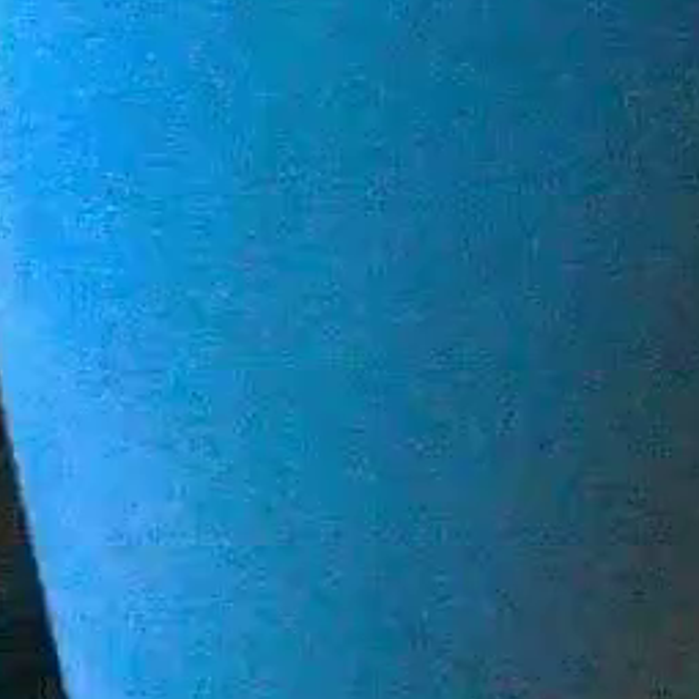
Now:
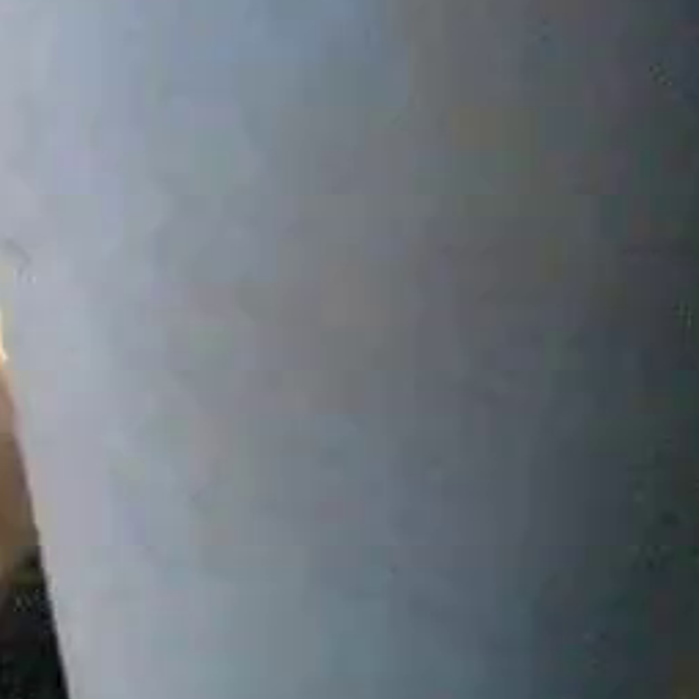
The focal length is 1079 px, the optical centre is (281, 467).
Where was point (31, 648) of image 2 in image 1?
on the gripper
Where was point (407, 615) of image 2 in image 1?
moved
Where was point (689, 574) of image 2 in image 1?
on the gripper
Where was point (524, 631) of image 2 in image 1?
moved
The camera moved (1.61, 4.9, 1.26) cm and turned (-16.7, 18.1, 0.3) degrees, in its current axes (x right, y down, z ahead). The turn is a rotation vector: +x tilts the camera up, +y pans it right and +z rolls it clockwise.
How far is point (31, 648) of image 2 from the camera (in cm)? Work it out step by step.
Match in image 1: it moves with the camera, so can't triangulate
Depth by eye ≈ 8.5 cm
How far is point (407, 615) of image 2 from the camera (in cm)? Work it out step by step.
Match in image 1: it moved, so can't triangulate
Depth by eye ≈ 5.1 cm
